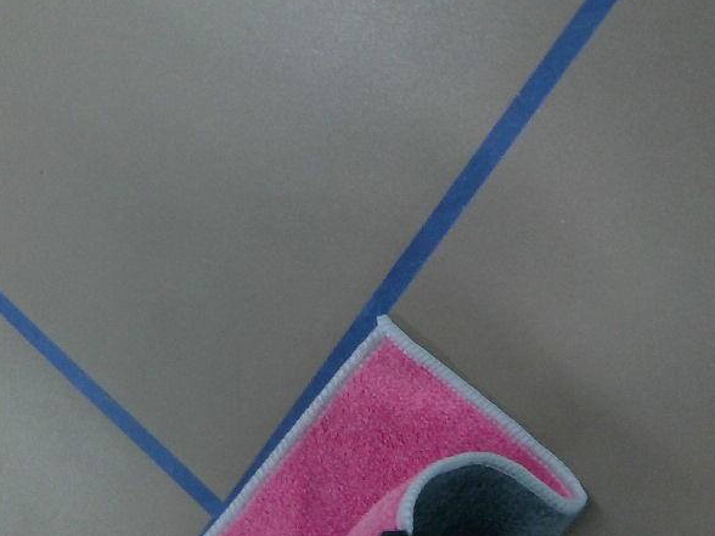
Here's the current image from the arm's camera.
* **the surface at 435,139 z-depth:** 0.24 m.
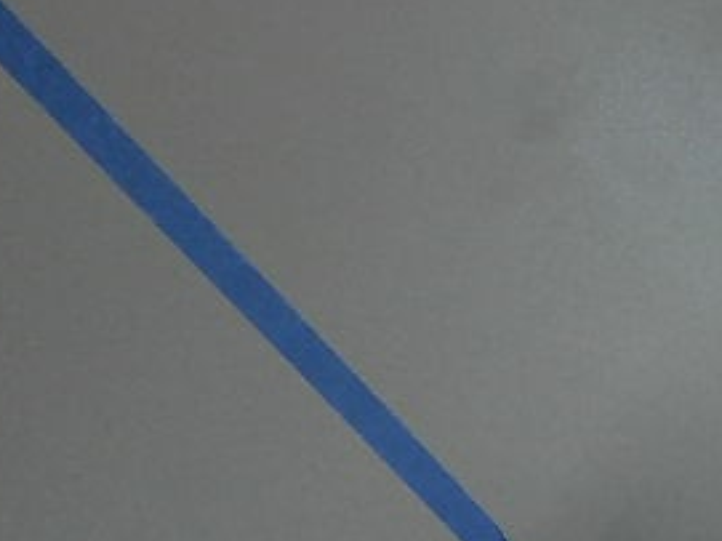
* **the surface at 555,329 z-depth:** 0.34 m.
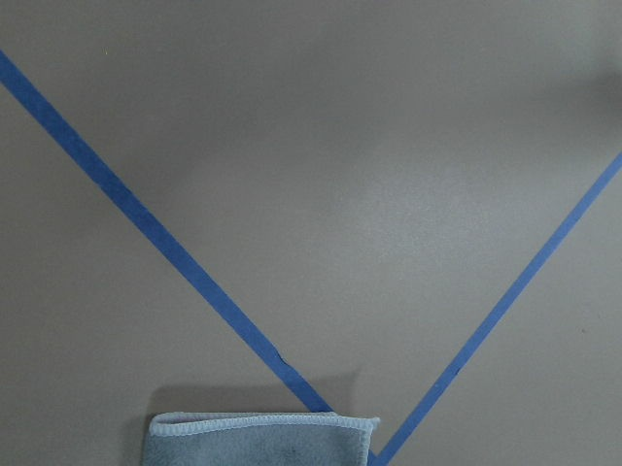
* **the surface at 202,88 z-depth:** 0.25 m.
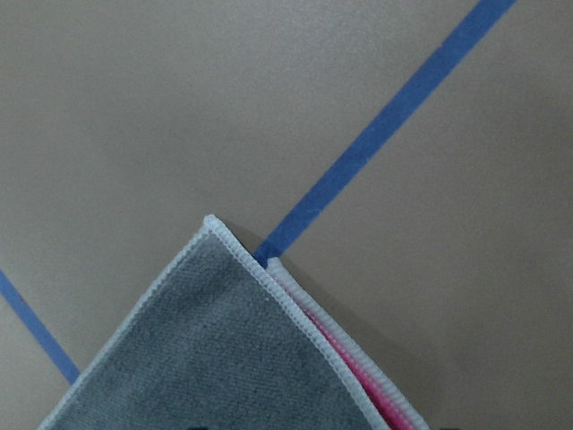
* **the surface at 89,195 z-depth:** 0.21 m.
